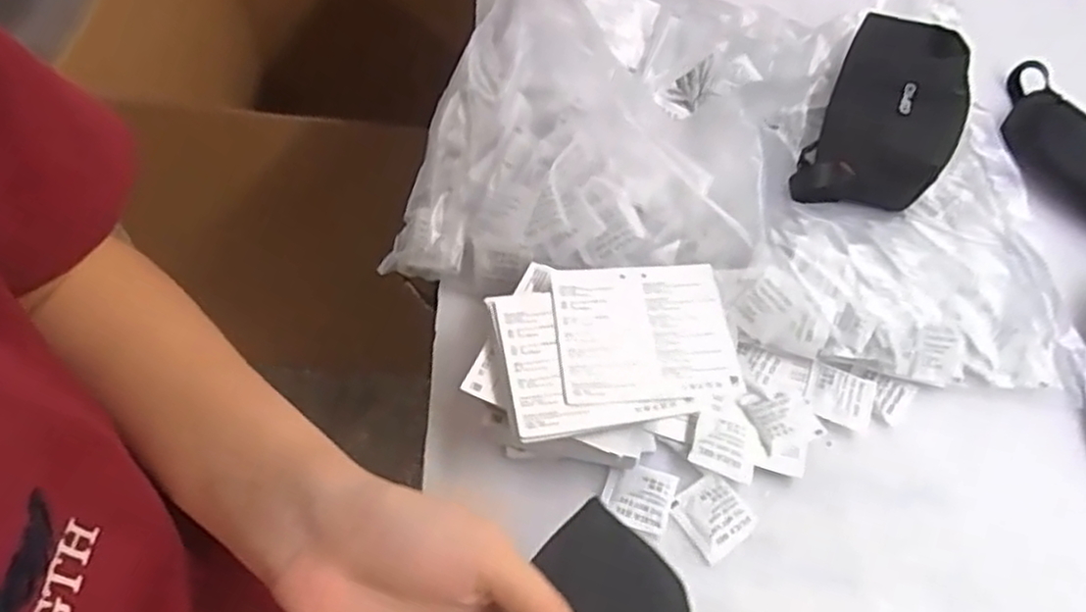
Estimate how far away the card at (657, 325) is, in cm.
42.3
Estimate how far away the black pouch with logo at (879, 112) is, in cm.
55.1
